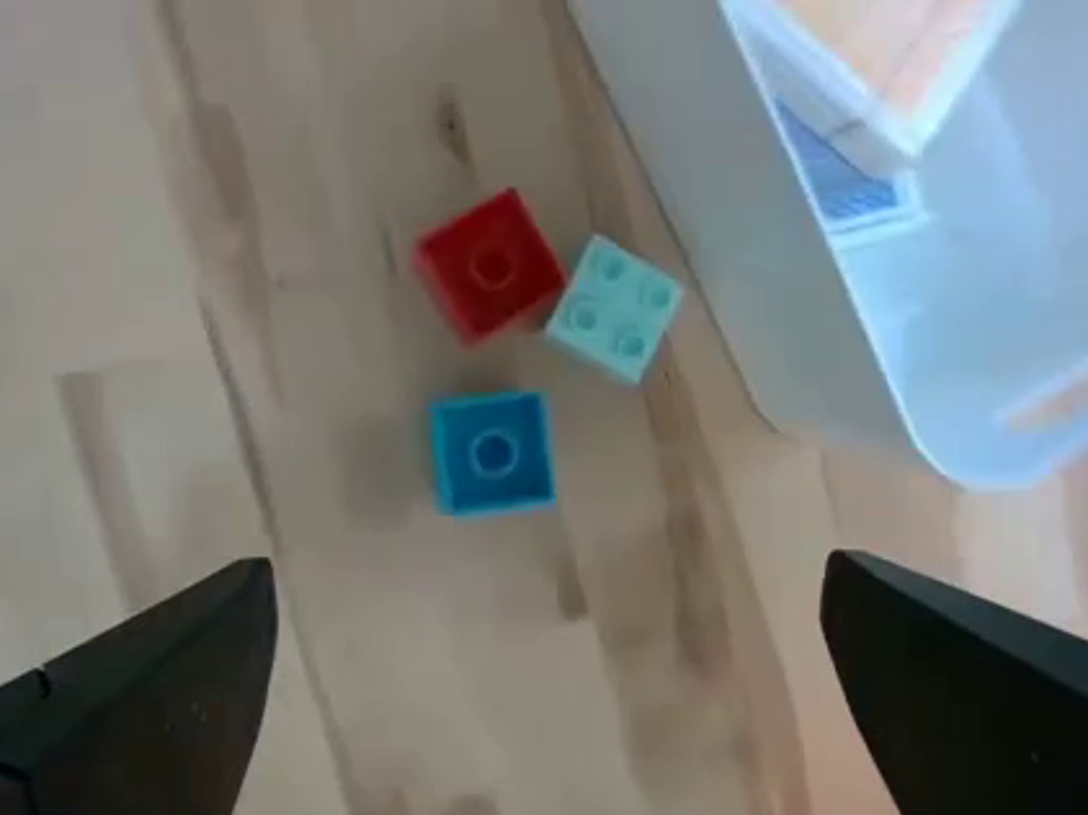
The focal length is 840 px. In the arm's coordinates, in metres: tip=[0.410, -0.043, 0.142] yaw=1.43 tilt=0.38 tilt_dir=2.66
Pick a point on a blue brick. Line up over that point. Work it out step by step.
Blue brick: pixel (491, 447)
Where the gripper would land: (461, 522)
Error right in the image ≈ 0.007 m
Error up in the image ≈ 0.022 m
Image right, in the arm's axes = (cos(yaw), sin(yaw)) = (cos(1.43), sin(1.43)) = (0.140, 0.990)
Image up, in the arm's axes = (-sin(yaw), cos(yaw)) = (-0.990, 0.140)
Move = error right × image right + error up × image up = 0.007 × (0.140, 0.990) + 0.022 × (-0.990, 0.140) = (-0.021, 0.010) m
Goal = tip + move = (0.410, -0.043) + (-0.021, 0.010) = (0.389, -0.033) m
Distance to move = √((-0.021)² + 0.010²) = 0.023 m
Lined up already (within 0.02 m)? 0.023 ≥ 0.02, so no
